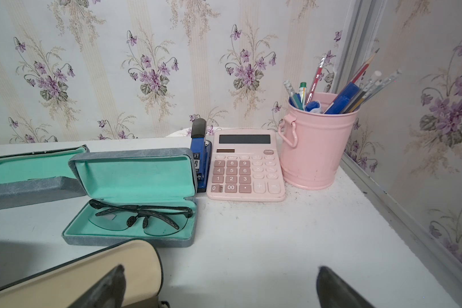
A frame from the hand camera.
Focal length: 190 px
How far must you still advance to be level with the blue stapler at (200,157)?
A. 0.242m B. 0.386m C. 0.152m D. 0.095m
A
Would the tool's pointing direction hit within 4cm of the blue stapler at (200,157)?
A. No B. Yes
A
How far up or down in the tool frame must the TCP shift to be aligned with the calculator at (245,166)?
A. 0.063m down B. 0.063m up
A
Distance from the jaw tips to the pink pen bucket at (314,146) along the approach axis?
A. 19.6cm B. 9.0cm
A
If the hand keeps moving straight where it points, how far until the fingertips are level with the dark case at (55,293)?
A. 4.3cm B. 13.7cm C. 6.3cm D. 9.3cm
A
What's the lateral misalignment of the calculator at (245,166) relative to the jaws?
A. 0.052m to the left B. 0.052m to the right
B
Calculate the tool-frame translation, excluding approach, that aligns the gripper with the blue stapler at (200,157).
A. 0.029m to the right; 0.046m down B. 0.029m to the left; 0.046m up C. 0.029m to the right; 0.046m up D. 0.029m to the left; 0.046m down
D
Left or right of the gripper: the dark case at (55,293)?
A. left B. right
A
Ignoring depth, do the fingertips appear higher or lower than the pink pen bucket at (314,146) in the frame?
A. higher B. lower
B
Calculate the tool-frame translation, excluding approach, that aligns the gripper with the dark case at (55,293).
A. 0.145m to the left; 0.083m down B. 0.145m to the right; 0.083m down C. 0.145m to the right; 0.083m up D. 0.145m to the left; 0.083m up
A
